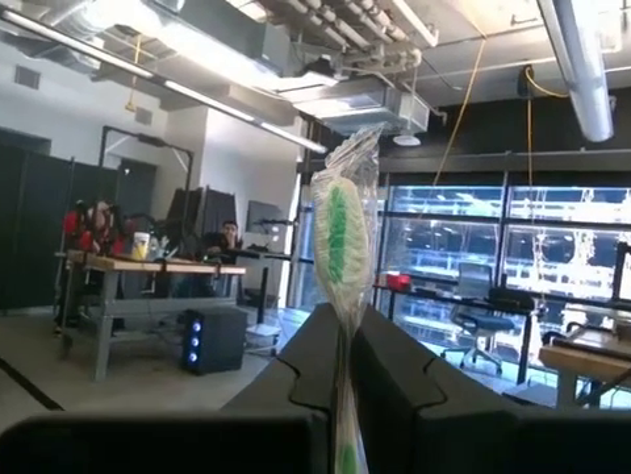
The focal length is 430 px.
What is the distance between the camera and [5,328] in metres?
3.60

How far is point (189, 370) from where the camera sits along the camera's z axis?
3.18 m

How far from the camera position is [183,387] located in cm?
284.1

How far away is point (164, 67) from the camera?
4246 millimetres

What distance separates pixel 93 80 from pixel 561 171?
4.59 meters

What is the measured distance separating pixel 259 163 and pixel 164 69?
1419mm

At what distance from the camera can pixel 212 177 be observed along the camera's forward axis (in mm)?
4592

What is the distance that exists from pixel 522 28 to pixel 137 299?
354.2 cm

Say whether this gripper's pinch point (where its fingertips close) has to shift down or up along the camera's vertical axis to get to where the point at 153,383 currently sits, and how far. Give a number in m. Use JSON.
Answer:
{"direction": "down", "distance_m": 0.975}

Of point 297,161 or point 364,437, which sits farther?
point 297,161

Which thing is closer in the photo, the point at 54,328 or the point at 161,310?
the point at 161,310

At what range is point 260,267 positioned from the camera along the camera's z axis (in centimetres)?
433.7

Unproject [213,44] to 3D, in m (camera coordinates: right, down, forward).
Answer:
(-0.799, -1.509, 3.319)

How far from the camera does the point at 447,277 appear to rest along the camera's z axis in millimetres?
4356

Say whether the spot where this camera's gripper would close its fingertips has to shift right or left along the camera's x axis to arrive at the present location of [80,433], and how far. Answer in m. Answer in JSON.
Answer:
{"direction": "left", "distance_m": 0.027}

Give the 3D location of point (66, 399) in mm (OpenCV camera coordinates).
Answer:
(-1460, 951, 2433)

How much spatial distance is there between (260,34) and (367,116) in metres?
1.64

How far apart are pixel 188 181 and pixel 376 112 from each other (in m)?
2.17

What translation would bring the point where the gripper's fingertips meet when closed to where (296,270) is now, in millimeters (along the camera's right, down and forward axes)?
(-242, 387, 5077)

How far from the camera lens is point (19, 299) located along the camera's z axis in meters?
3.75

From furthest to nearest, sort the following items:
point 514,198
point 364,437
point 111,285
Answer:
point 514,198 → point 111,285 → point 364,437

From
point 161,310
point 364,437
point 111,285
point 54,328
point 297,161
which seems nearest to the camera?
point 364,437

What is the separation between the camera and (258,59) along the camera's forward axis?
3471mm

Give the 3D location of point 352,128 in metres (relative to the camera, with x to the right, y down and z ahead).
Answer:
(0.449, -1.307, 5.158)

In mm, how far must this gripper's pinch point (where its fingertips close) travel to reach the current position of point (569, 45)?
2648

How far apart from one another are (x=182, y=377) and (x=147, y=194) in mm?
2166

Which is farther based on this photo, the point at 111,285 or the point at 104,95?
the point at 104,95
